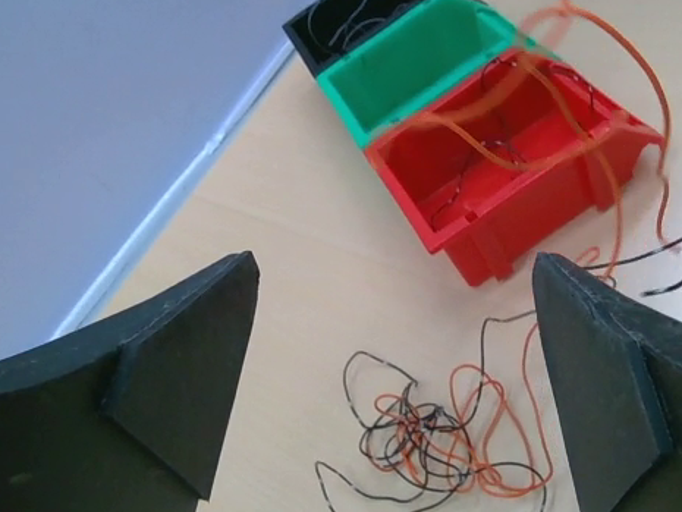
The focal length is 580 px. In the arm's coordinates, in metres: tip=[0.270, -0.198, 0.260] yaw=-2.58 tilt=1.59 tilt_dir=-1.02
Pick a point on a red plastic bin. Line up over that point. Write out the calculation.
Red plastic bin: pixel (462, 195)
Going straight down, the gripper lands at: (582, 485)
Error right in the picture ≈ -0.053 m
Error up in the picture ≈ 0.224 m
Picture right, in the arm's axes = (cos(yaw), sin(yaw)) = (cos(-2.58), sin(-2.58)) = (-0.846, -0.533)
Picture up, in the arm's axes = (-sin(yaw), cos(yaw)) = (0.533, -0.846)
Move = error right × picture right + error up × picture up = -0.053 × (-0.846, -0.533) + 0.224 × (0.533, -0.846) = (0.164, -0.161) m
Goal = tip + move = (0.270, -0.198) + (0.164, -0.161) = (0.434, -0.359) m
Length of the move = √(0.164² + (-0.161)²) = 0.230 m
Lined up to begin with (within 0.02 m)? 0.230 ≥ 0.02, so no
